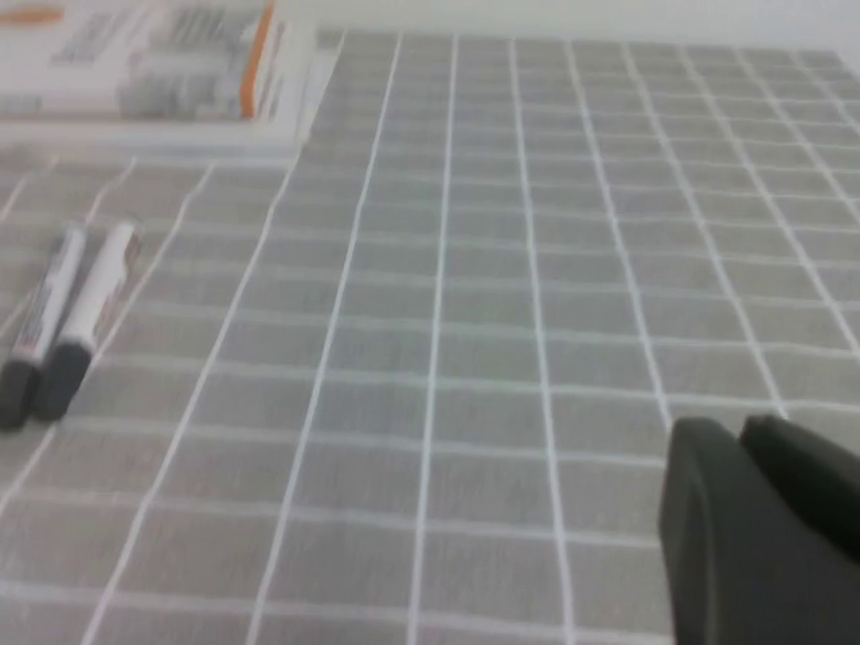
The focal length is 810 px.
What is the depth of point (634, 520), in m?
0.287
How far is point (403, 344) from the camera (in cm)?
36.4
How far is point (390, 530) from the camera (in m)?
0.281
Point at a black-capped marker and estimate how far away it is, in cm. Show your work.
Location: (70, 359)
Opposite edges: (69, 314), (102, 329)
Span in the image = √((102 - 69)² + (329 - 314)²) = 36 px
Physical span ≈ 1.6 cm
Distance from the camera = focal length · physical span / span in the image = 810 · 1.6 / 36 = 36.0 cm
